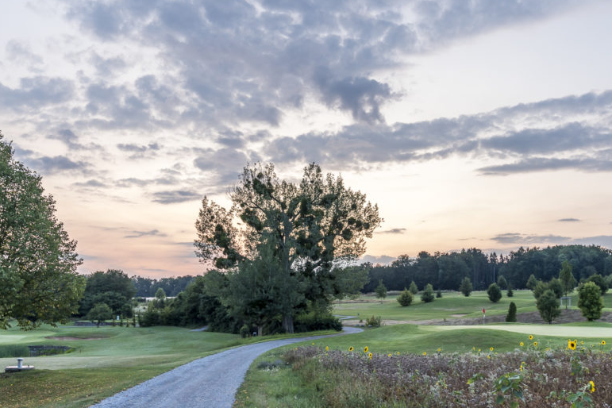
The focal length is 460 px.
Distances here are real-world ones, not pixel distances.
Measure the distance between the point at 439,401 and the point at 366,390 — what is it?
252cm

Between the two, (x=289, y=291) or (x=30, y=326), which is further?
(x=289, y=291)

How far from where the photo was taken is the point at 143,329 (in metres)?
61.5

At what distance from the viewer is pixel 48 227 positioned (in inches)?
779

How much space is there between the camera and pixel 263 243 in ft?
134

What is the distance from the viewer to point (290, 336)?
122 ft

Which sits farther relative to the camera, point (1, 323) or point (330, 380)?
point (1, 323)

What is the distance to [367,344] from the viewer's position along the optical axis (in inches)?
1007

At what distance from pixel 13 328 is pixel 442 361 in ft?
247

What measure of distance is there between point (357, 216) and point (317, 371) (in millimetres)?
30604

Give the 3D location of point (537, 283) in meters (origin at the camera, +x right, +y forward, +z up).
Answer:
(34.46, 62.89, -11.90)

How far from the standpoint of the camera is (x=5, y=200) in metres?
18.9

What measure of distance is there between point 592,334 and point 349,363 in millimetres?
19625

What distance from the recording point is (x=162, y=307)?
74925mm

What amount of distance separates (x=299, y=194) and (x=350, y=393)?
1375 inches

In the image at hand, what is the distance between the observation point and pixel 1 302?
1799cm

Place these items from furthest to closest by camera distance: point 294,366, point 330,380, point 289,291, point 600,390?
point 289,291, point 294,366, point 330,380, point 600,390

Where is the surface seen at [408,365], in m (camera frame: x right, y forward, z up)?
(2.43, 10.27, -3.83)

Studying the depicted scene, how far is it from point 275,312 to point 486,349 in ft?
84.1

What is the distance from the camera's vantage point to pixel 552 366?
8.10m

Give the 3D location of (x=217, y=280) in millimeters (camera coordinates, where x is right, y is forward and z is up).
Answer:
(-7618, 42027, -7034)

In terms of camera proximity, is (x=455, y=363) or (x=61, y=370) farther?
(x=61, y=370)

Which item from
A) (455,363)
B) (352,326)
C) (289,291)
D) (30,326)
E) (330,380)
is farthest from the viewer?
(352,326)
